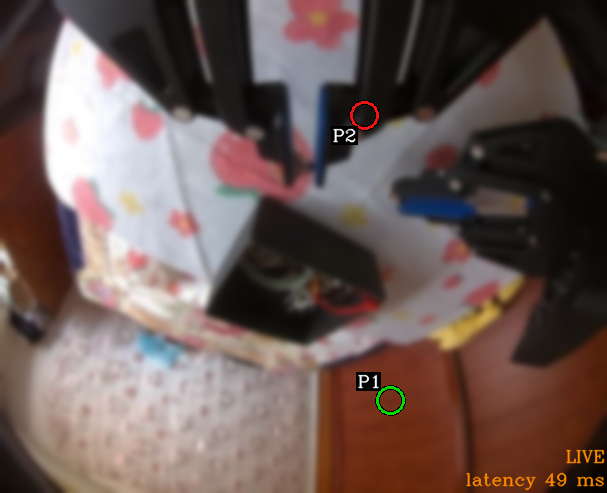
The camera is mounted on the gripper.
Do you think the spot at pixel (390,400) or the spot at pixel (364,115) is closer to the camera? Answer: The spot at pixel (364,115)
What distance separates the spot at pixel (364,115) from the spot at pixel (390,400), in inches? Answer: 44.2 inches
